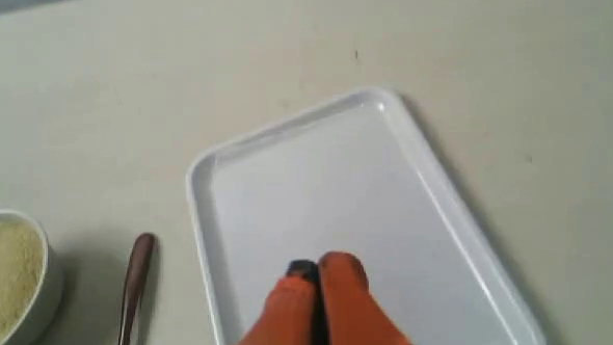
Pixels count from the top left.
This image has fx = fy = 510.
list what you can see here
A white tray, a bowl of yellowish grains, a thin reddish-brown handle and the orange gripper tips, all over a pale tabletop.
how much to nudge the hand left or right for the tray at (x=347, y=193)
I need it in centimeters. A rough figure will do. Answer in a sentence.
My estimate is 3 centimeters right.
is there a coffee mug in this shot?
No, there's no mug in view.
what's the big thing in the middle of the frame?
a white rectangular tray
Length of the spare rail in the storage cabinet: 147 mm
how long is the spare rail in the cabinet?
147 mm
